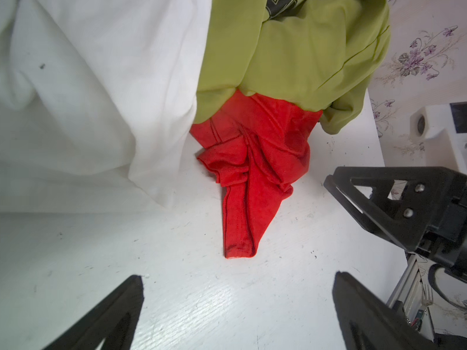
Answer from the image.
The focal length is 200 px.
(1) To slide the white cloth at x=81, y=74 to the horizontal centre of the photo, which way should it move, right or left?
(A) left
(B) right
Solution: (B)
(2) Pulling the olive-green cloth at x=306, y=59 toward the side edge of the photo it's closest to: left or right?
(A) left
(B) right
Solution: (B)
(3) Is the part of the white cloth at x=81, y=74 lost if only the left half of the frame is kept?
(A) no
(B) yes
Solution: (A)
